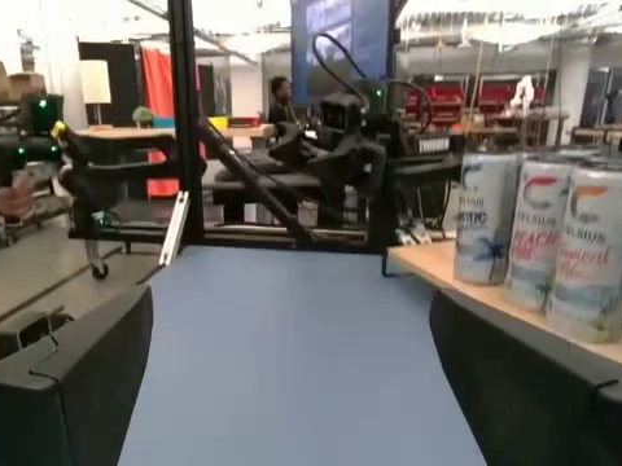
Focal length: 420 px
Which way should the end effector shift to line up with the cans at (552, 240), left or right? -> Right.
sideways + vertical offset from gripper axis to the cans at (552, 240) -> Right 27.5 centimetres; down 9.3 centimetres.
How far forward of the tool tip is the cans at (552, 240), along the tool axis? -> 28.7 centimetres.
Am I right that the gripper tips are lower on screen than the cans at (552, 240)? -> Yes.
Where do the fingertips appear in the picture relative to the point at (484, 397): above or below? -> Above.
